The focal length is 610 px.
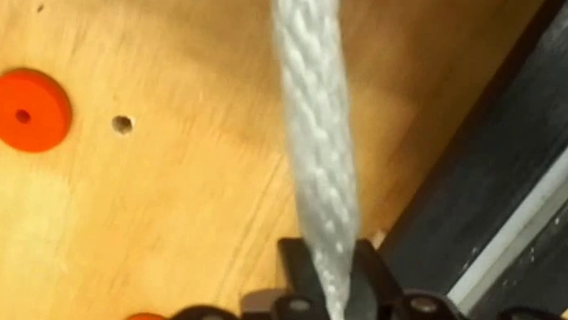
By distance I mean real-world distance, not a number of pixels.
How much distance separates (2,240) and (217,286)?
0.383 ft

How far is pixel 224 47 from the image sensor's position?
0.248 metres

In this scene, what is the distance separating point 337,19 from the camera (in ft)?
0.473

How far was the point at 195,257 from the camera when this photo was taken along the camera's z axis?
305 mm

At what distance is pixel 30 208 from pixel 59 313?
74mm

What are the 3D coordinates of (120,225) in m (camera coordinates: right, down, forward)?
(-0.082, 0.033, 0.298)

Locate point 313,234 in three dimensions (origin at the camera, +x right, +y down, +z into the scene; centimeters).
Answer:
(0.8, 1.9, 15.9)

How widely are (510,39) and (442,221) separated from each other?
7.5 centimetres

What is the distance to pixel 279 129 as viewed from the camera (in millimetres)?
266

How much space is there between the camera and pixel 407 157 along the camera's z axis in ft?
0.881

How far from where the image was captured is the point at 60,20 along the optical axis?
246 millimetres

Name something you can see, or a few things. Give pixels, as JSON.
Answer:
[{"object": "rope", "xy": [313, 71]}]

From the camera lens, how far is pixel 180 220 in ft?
0.962

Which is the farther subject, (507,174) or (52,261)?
(52,261)

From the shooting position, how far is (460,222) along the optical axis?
21.7 centimetres

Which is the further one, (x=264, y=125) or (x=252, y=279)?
(x=252, y=279)

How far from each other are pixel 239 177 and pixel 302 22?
0.474 ft

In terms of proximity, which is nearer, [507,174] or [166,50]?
[507,174]
